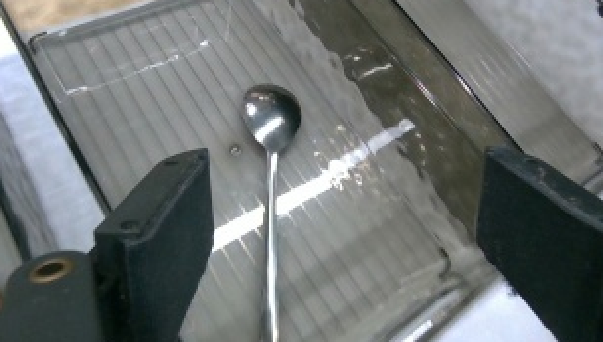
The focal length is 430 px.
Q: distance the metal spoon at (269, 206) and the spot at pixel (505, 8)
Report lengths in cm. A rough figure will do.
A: roughly 25 cm
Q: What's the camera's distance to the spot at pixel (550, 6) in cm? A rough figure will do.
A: roughly 30 cm
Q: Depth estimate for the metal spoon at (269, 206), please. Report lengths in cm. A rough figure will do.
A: roughly 24 cm
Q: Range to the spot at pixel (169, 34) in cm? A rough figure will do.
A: roughly 28 cm
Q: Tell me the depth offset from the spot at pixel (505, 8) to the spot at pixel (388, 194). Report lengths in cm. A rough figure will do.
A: roughly -7 cm
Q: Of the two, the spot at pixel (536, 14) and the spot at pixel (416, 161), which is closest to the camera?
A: the spot at pixel (416, 161)
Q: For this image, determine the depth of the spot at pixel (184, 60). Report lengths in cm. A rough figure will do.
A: roughly 28 cm
